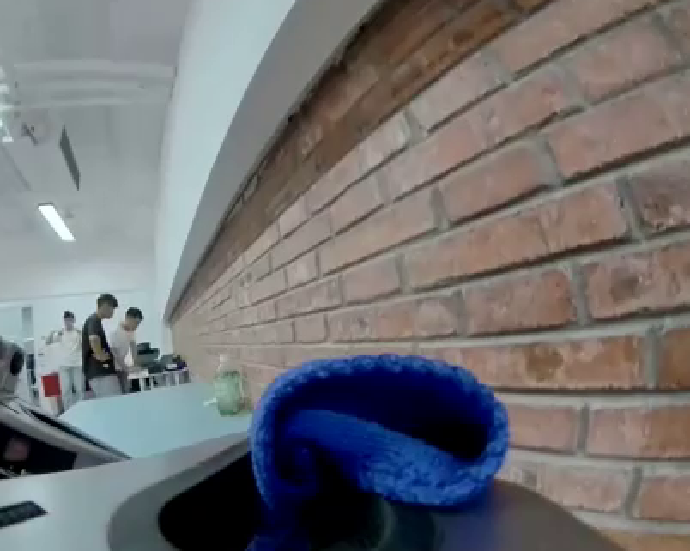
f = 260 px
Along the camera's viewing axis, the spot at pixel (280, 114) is 0.452 meters out.
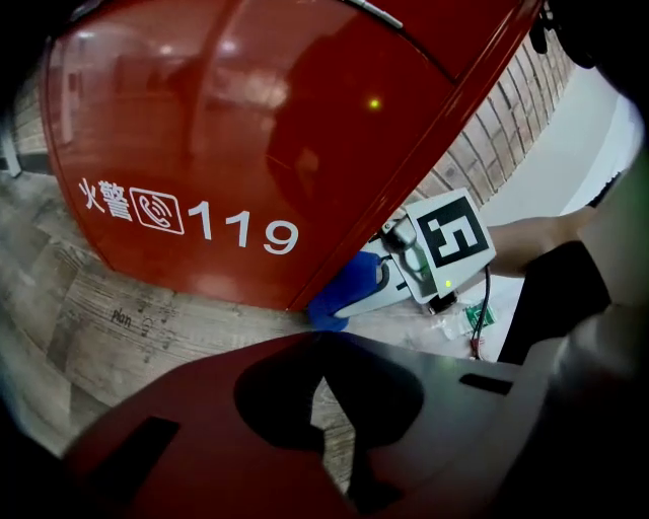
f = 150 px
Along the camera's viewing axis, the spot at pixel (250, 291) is 0.175 meters out.
